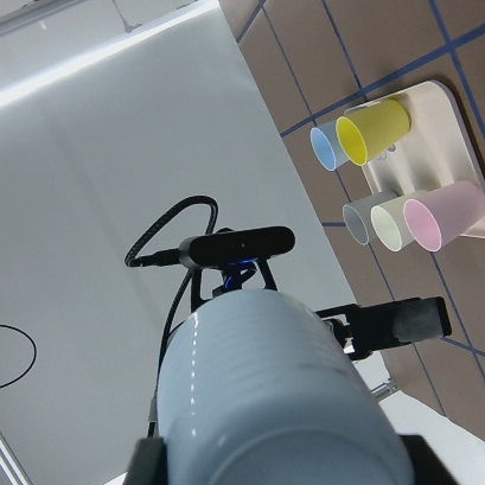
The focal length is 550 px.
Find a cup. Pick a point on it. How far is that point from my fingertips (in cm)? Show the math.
Where the fingertips would meet: pixel (280, 461), depth: about 16.0 cm
Cup: pixel (368, 129), depth: about 76.8 cm
Forward = object depth - fingertip depth = 76.8 - 16.0 = 60.8 cm
Right of the fingertips: about 16.7 cm
Down from the fingertips: about -24.3 cm
Distance = sqrt(forward^2 + right^2 + down^2) = sqrt(60.8^2 + 16.7^2 + (-24.3)^2) = 67.6 cm
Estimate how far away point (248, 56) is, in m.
1.272
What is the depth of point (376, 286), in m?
1.230
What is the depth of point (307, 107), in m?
1.105
